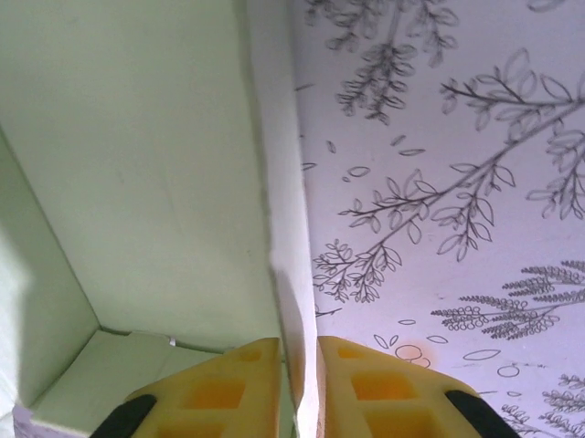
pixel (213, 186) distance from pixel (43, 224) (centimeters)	7.2
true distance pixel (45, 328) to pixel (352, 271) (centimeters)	11.5
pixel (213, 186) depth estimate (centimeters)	10.5
